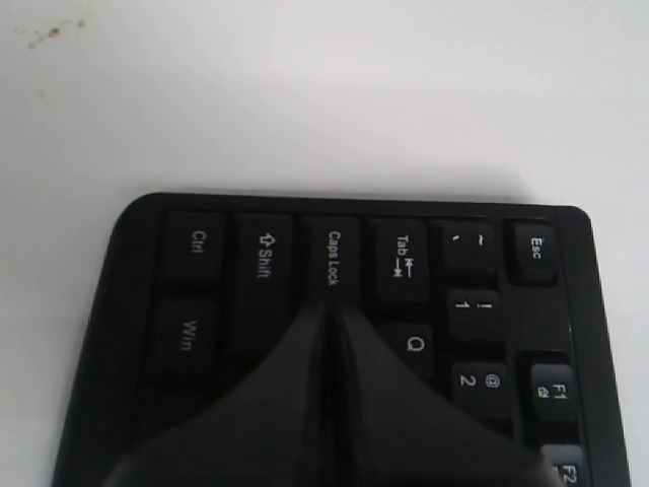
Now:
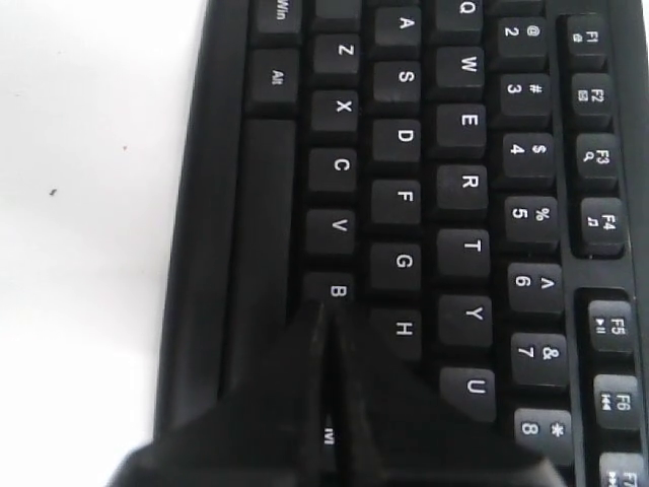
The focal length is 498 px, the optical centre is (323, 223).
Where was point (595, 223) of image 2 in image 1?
out of view
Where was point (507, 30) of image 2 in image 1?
[462, 378]
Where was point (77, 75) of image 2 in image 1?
out of view
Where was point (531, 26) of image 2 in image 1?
[490, 374]
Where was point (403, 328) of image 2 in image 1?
out of view
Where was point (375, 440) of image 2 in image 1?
on the gripper
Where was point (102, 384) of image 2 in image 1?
out of view
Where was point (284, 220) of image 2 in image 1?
out of view
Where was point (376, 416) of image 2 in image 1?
on the gripper
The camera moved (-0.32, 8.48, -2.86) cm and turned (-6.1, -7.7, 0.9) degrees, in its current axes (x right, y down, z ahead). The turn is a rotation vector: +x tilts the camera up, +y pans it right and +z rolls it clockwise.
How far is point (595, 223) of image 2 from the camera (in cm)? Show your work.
Same point in image 1: out of view, so can't triangulate
Depth ≈ 14.1 cm
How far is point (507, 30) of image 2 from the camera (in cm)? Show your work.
Same point in image 1: (462, 378)
Lens distortion: small
Corrected for the turn = (462, 378) rotated by (6.1, 7.7, -0.9) degrees = (535, 325)
Shift in y = 325 − 30 = 295 px
Pixels from centre = 325 − 223 = 102 px
Depth = (focal length × move down − pixels from centre × move ahead) ÷ shift = (498 × 8.48 − 102 × (-2.86)) ÷ 295 = (4223.04 − (-291.72)) ÷ 295 = 4514.76 ÷ 295 = 15.3 cm
